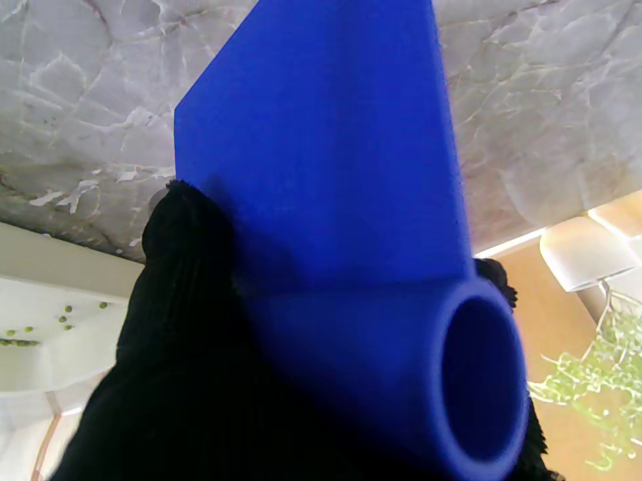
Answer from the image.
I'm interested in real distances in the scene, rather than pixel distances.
(1) How distant is pixel (43, 261) from pixel (47, 150)? Tell me briefly.
Solution: Going straight from pixel (47, 150) to pixel (43, 261) covers 2.3 inches.
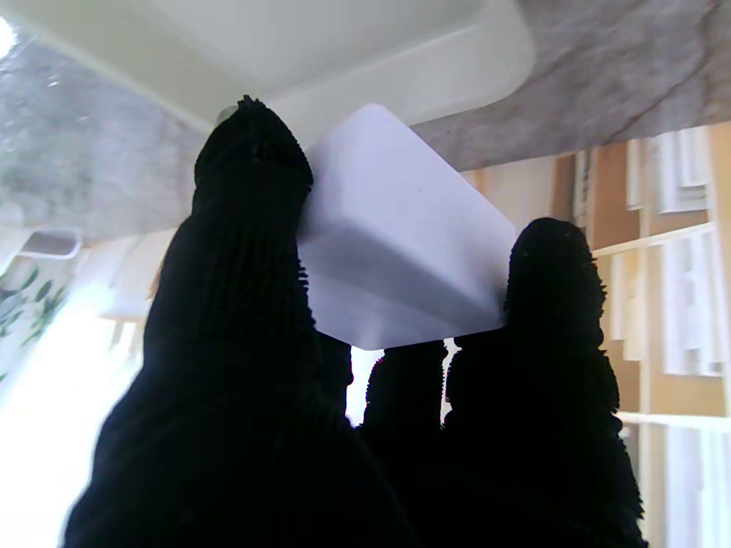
(2) How distant is pixel (435, 87) from the flat white scraper at (397, 245)? Answer in a sentence.
Solution: Going straight from the flat white scraper at (397, 245) to pixel (435, 87) covers 8.0 inches.
